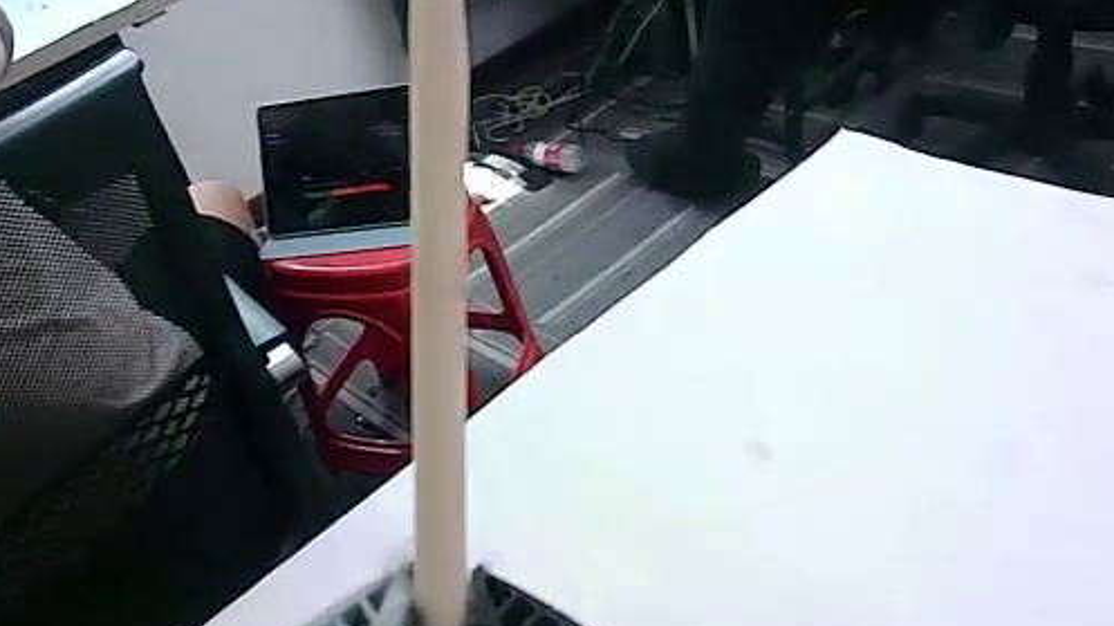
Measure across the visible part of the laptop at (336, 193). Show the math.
Actual size ≈ 24.0 cm
Opposite edges: (333, 97), (338, 252)
Size in the image = √((338 - 333)² + (252 - 97)²) = 155 px
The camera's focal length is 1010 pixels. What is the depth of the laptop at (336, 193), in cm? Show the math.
Distance from the camera = focal length × actual size / size in the image = 1010 × 24.0 / 155 = 156.4 cm
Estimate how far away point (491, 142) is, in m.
2.69
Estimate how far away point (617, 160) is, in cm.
246.7
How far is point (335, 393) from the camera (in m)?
1.68
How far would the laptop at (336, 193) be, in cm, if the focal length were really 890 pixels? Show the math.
Distance from the camera = focal length × actual size / size in the image = 890 × 24.0 / 155 = 137.8 cm
